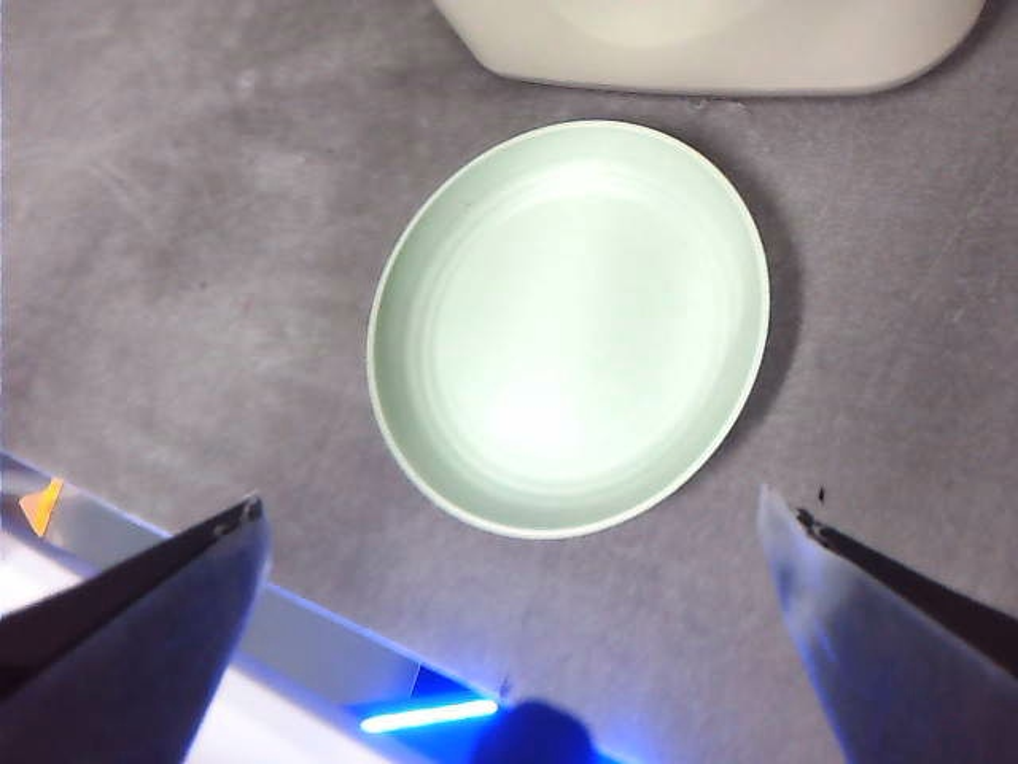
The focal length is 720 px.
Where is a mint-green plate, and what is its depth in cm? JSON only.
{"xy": [567, 333], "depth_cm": 34.5}
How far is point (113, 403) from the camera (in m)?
0.472
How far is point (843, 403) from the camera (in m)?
0.295
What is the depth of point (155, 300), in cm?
47.8
